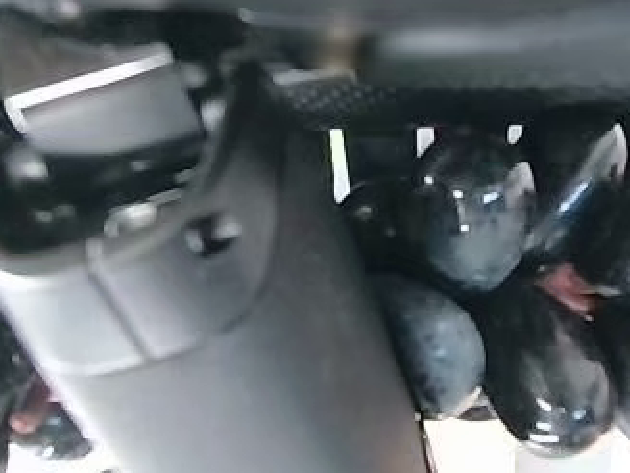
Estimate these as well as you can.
| pixel (x=139, y=341) depth (from camera) (centimetres) | 6.0 |
| more remote of pixel (x=164, y=381) and pixel (x=10, y=337) | pixel (x=10, y=337) |
| pixel (x=10, y=337) / pixel (x=498, y=47) distance (centimetres) | 8.6 |
| deeper object, pixel (x=486, y=256) vs pixel (x=498, y=47) | pixel (x=486, y=256) |
